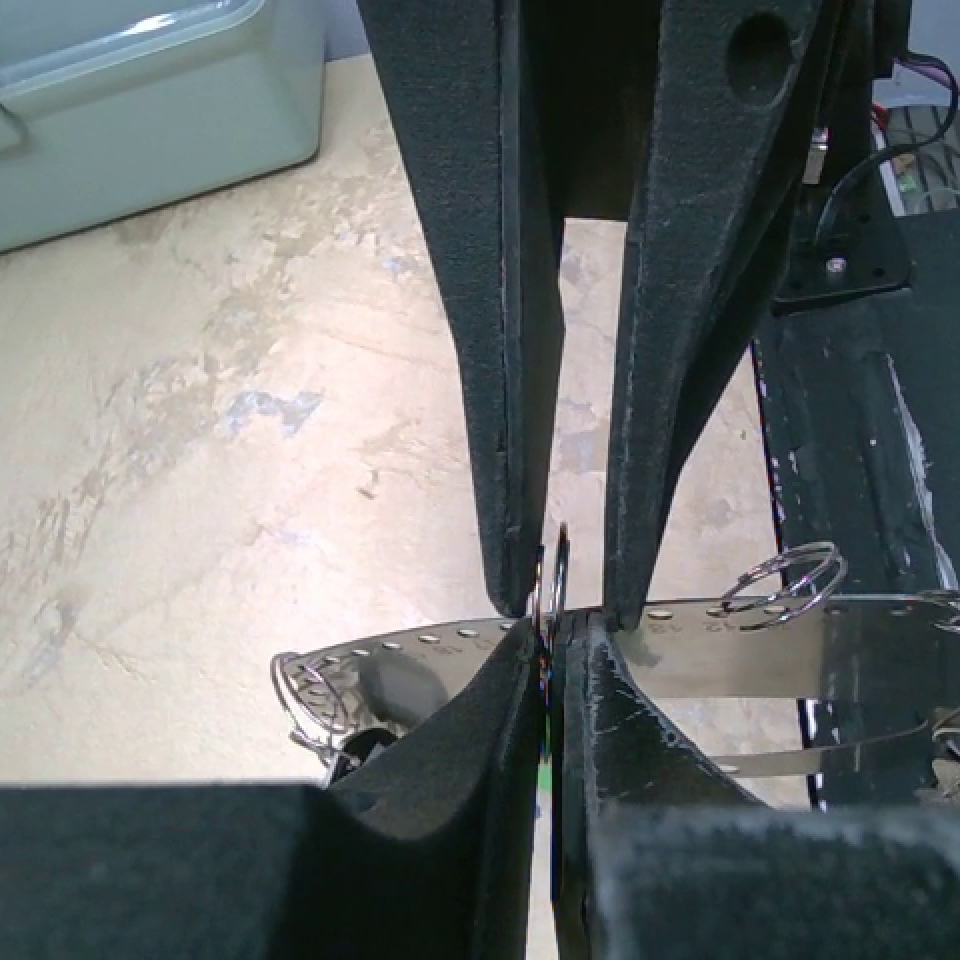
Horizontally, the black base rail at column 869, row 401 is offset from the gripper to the right.
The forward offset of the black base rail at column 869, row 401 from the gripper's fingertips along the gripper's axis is 212 millimeters.
